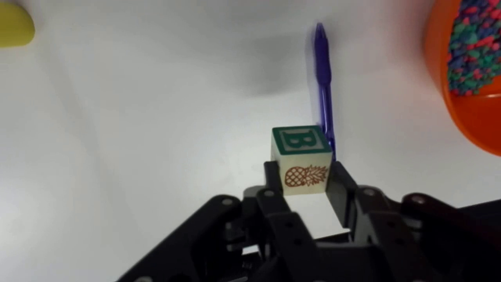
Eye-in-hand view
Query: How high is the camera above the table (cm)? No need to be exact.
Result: It's 24 cm up.
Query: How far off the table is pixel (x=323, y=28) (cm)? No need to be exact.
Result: Its height is 0 cm.
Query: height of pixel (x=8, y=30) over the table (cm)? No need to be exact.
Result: Its height is 3 cm.
